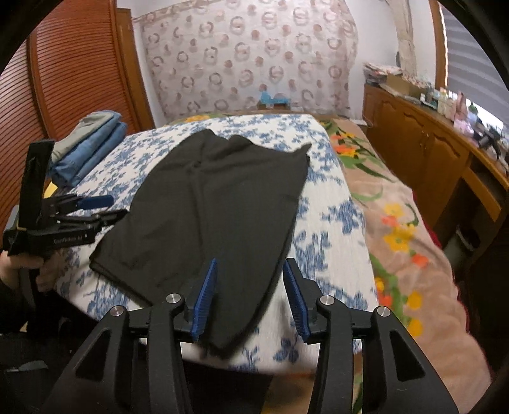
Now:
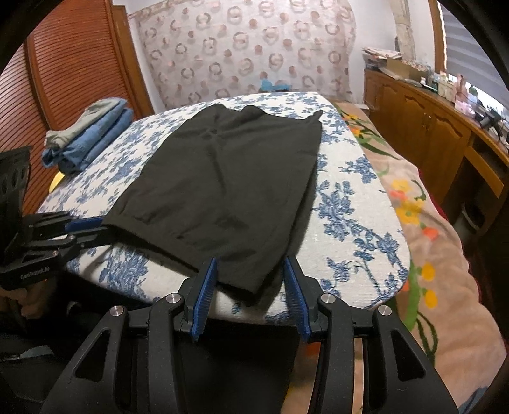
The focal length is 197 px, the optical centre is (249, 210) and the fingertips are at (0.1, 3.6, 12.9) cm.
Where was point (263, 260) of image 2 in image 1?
[236, 318]
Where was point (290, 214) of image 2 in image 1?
[267, 270]
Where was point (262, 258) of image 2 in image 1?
[236, 316]
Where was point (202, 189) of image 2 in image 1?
[182, 234]
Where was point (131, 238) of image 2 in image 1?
[114, 276]
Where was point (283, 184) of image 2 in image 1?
[262, 235]
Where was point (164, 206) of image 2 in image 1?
[147, 251]
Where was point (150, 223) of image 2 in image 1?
[133, 269]
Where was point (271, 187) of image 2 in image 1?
[250, 236]
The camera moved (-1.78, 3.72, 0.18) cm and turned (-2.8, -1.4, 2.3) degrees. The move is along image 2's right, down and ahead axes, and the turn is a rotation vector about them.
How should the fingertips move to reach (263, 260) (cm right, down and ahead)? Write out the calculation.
In image 1: (236, 318)
Lens distortion: too large to triangulate
Estimated depth ≈ 12.0 cm
Right of the camera = (x − centre x) × depth ÷ focal length = (263 − 249) × 12.0 ÷ 197 = 0.9 cm
Down from the camera = (y − centre y) × depth ÷ focal length = (260 − 210) × 12.0 ÷ 197 = 3.0 cm
Offset = (right, down, depth) − fingertips = (0.9, 3.0, 12.0) − (0.1, 3.6, 12.9) = (0.8, -0.6, -0.9) cm
Would closing now pinch that exact spot? yes
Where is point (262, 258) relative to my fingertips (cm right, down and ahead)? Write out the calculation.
In image 1: (236, 316)
Lens distortion: too large to triangulate
Estimated depth ≈ 12.1 cm
Right of the camera = (x − centre x) × depth ÷ focal length = (262 − 249) × 12.1 ÷ 197 = 0.8 cm
Down from the camera = (y − centre y) × depth ÷ focal length = (258 − 210) × 12.1 ÷ 197 = 2.9 cm
Offset = (right, down, depth) − fingertips = (0.8, 2.9, 12.1) − (0.1, 3.6, 12.9) = (0.7, -0.7, -0.8) cm
Would closing now pinch that exact spot? yes
